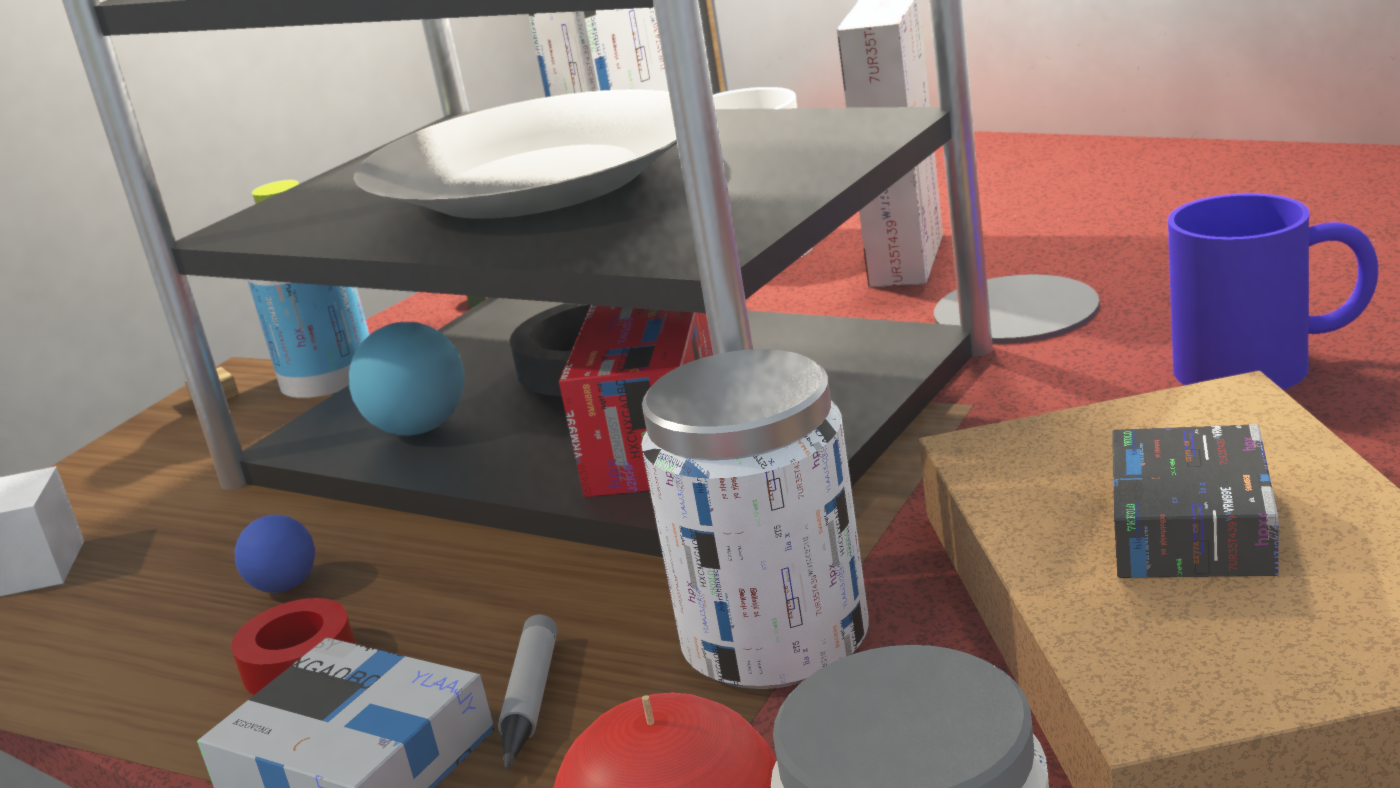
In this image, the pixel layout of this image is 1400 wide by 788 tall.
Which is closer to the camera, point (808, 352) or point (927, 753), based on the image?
point (927, 753)

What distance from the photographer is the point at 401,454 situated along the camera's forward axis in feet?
2.889

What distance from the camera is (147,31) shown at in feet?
2.577

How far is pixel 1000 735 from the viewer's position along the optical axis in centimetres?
41.7

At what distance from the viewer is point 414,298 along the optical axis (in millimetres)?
1176

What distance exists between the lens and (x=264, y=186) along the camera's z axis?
1006 mm

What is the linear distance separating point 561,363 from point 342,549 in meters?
0.174

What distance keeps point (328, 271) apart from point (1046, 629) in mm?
419

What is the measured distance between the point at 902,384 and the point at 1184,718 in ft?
1.195

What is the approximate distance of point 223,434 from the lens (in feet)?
2.947

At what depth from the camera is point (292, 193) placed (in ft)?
3.024

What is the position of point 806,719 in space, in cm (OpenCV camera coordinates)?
(3.0, 9.3, 43.7)

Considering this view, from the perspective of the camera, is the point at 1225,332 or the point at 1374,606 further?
the point at 1225,332

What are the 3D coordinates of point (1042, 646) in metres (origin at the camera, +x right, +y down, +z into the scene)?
(0.127, 0.094, 0.566)

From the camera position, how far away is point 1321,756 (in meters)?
0.508

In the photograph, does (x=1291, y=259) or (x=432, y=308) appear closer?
(x=1291, y=259)

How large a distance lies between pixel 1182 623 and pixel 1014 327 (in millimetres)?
390
